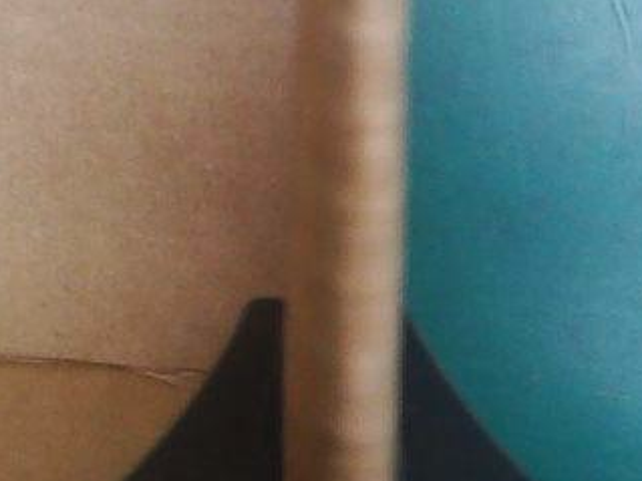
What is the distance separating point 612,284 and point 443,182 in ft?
0.108

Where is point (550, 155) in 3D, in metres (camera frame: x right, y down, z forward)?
(0.037, -0.014, 0.162)

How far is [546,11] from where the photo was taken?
15.5 cm

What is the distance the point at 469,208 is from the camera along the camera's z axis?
166mm

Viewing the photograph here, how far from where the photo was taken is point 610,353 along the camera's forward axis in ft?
0.564

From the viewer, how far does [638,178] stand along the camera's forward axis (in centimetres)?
16.2

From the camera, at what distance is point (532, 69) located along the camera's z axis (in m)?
0.158

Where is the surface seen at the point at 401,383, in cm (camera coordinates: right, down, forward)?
(0.8, 1.4, 9.9)

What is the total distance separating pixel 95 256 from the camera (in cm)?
16.5

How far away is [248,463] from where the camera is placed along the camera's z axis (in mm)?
85

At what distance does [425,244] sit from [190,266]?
0.039 meters

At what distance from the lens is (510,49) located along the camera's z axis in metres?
0.157

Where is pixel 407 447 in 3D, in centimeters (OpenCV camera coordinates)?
(0.7, 1.8, 8.9)

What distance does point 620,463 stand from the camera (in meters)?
0.178
